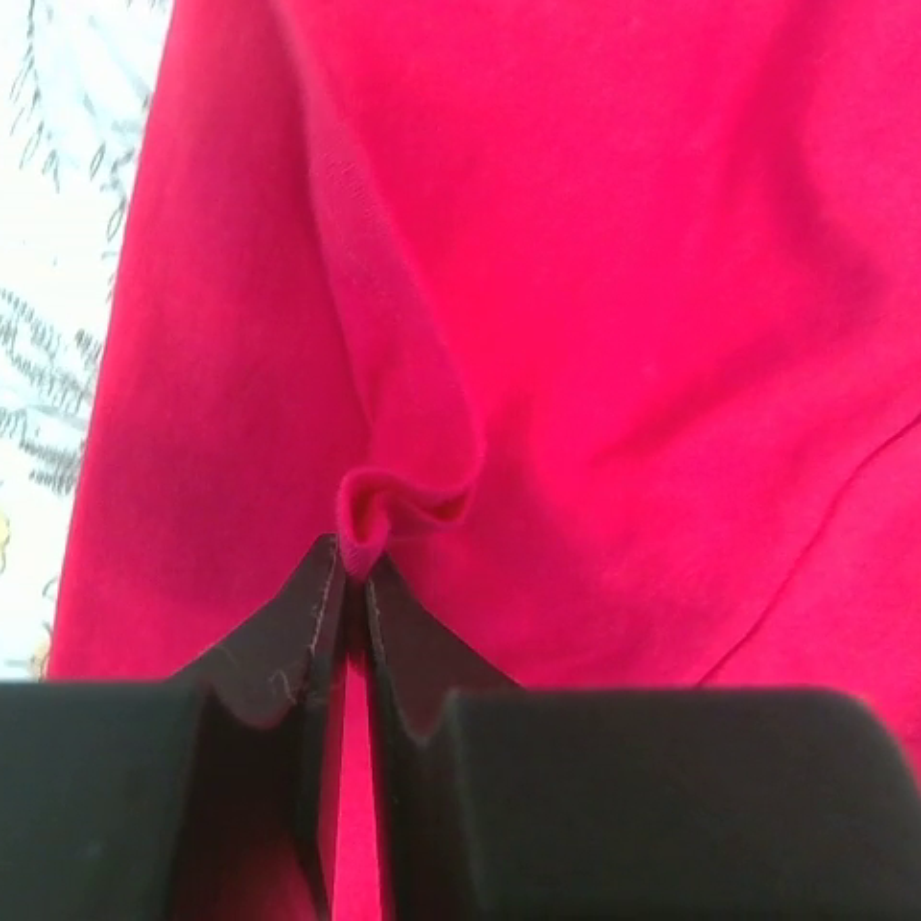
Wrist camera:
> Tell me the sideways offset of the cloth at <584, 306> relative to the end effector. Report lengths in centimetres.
4.4 centimetres to the right
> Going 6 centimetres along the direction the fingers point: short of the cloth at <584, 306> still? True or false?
false
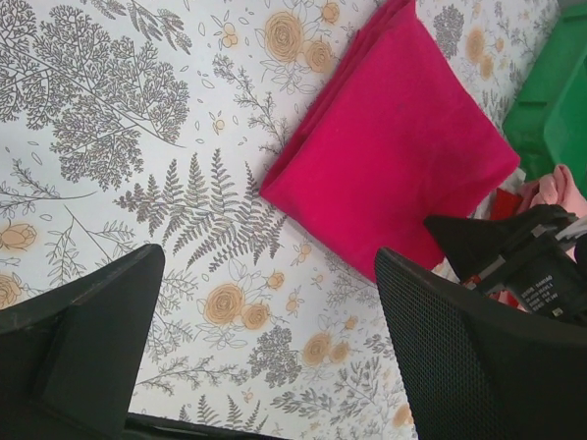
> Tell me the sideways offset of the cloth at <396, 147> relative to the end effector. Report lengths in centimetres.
13.2 centimetres to the right
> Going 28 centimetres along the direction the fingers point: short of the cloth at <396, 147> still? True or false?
false
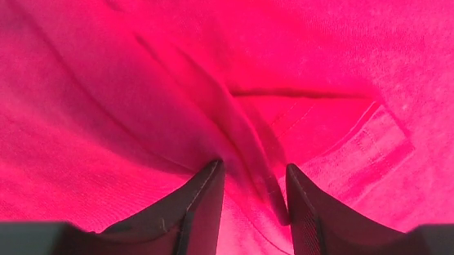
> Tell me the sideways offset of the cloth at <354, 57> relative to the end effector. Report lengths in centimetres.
4.7 centimetres to the right
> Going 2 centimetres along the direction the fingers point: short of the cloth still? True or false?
true
